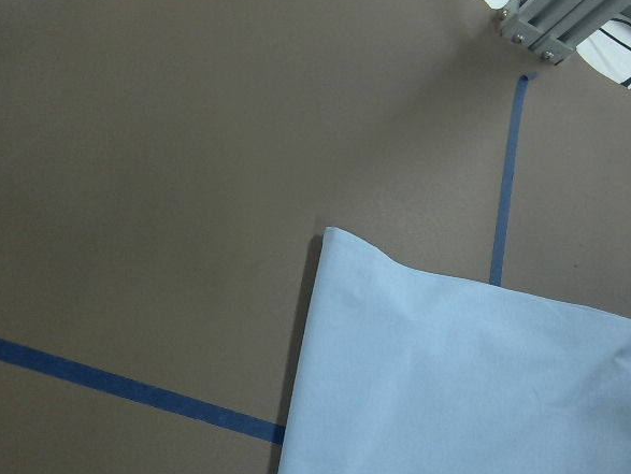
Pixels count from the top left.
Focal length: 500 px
How much farther from the viewer is the spot at column 569, row 94 than the spot at column 418, row 417?
1: 84mm 2: 150mm 3: 47mm
2
which is nearer, the spot at column 183, row 333 or the spot at column 117, row 32
1: the spot at column 183, row 333 2: the spot at column 117, row 32
1
What's the z-distance of the spot at column 563, row 260 from the camera?
1: 401mm 2: 679mm
1
is the spot at column 604, row 118 nearer to camera compared to the spot at column 325, row 157
1: No 2: Yes
1
what's the real distance the spot at column 418, row 417 to the spot at column 183, row 333
1: 316mm 2: 77mm 3: 641mm 4: 156mm
4
Using depth, how far is the spot at column 563, row 260 from the spot at column 117, row 32?
1: 369mm 2: 519mm
1
